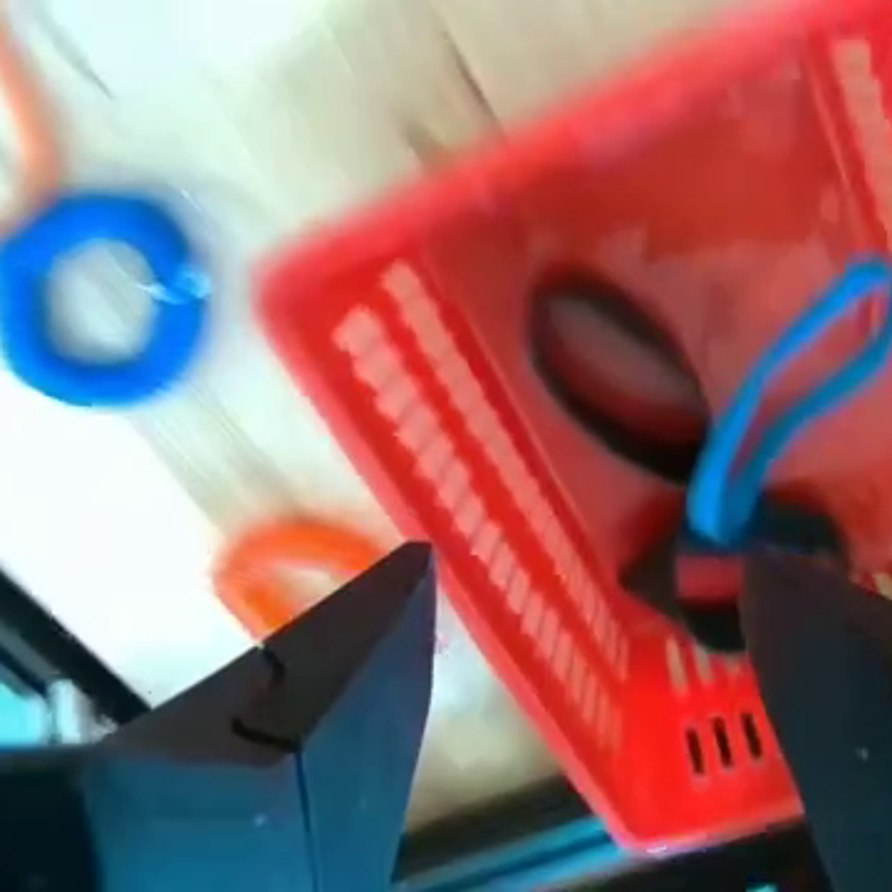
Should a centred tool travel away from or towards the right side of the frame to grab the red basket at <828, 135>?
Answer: Towards
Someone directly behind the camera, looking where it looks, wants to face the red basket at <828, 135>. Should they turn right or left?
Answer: Right
